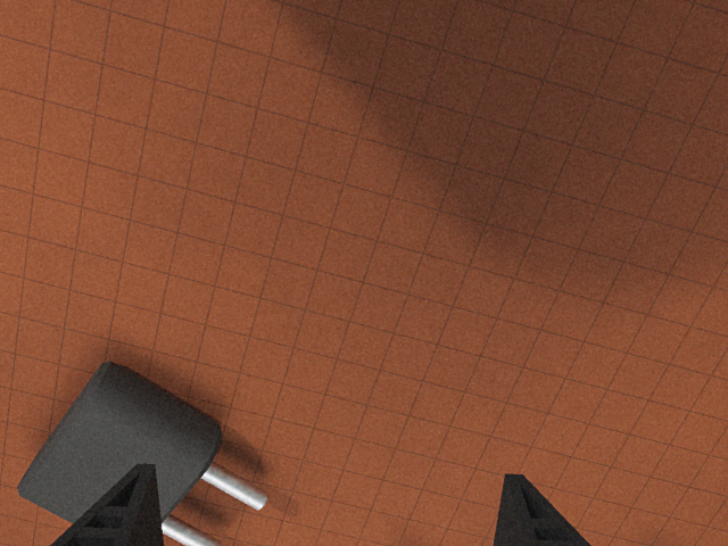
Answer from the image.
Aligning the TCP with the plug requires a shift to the left.
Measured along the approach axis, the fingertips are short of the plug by 4 cm.
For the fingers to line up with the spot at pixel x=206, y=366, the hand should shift 3 cm left.
